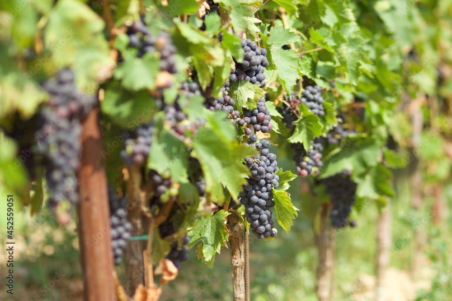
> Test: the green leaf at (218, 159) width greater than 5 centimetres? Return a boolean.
true
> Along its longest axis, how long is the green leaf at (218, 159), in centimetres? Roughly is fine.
14 centimetres
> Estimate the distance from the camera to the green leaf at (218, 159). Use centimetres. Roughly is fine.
70 centimetres
